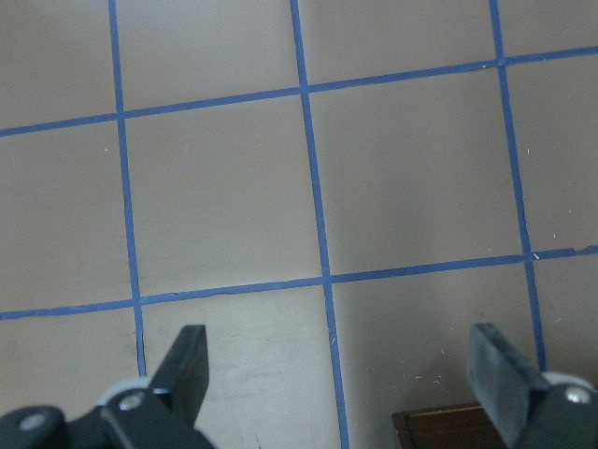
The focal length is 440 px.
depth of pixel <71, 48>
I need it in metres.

Approximately 0.573 m.

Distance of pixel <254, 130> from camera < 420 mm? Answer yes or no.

no

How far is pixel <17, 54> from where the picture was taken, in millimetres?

Approximately 577 mm.

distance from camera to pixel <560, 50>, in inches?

I'd say 20.9 in.

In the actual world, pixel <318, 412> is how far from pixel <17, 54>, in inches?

I'd say 23.8 in.

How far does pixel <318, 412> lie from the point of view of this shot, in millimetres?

About 523 mm.

